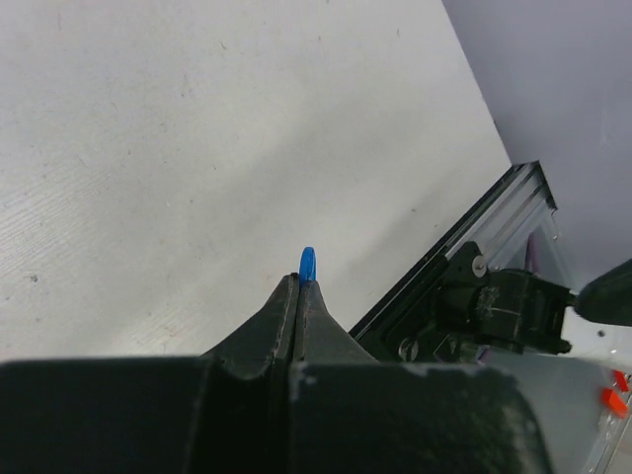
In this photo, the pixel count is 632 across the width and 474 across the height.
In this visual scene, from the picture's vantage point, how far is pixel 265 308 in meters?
0.109

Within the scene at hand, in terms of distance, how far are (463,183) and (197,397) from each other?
1.795 feet

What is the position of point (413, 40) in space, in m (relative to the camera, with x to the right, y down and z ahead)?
(0.126, -0.254, 0.488)

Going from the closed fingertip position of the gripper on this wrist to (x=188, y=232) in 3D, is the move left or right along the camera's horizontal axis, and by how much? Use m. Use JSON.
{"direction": "left", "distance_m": 0.106}

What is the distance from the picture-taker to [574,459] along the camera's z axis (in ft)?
2.168

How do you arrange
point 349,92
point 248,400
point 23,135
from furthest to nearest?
point 349,92 > point 23,135 > point 248,400

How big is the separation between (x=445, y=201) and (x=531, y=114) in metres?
0.211

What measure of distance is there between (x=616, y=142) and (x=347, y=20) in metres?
0.396

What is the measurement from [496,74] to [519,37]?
0.059 metres

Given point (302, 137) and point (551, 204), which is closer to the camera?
point (302, 137)

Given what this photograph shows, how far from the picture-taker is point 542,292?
36.9cm

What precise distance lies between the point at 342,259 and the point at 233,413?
1.246 feet

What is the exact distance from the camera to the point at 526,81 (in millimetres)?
548

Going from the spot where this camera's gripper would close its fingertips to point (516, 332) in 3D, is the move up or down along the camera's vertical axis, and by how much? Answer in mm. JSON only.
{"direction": "down", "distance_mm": 68}

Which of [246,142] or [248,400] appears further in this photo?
[246,142]

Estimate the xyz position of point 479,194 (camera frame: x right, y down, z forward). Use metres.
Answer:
(0.233, -0.067, 0.546)

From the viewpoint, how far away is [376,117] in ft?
1.487

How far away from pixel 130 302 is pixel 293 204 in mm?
175

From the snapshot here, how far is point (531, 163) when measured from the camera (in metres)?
0.614

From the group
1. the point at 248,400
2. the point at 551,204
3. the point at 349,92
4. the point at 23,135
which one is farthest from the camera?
the point at 551,204

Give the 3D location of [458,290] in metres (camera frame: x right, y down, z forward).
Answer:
(0.168, 0.057, 0.451)

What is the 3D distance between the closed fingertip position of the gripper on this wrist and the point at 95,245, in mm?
230

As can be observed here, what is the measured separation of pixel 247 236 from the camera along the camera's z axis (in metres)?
0.370

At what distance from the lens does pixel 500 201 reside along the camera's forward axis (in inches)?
22.52

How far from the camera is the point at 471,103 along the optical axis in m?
0.542

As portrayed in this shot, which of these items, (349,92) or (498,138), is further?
(498,138)

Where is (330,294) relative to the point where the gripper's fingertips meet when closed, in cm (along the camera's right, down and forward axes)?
(2.2, 4.0, 26.6)
